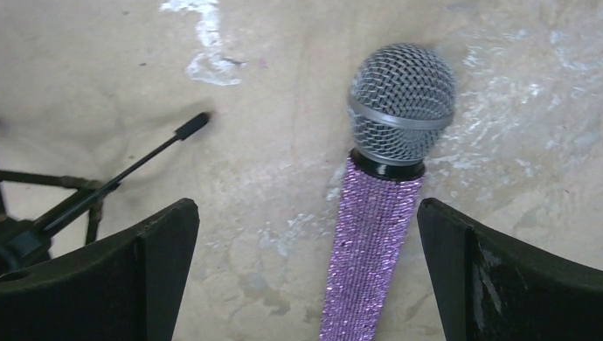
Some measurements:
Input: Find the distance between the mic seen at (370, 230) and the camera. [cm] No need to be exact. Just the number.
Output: 20
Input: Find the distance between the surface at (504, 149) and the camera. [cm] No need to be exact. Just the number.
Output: 21
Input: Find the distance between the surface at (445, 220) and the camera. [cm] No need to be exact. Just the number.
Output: 12
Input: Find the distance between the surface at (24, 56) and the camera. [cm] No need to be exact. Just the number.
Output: 25
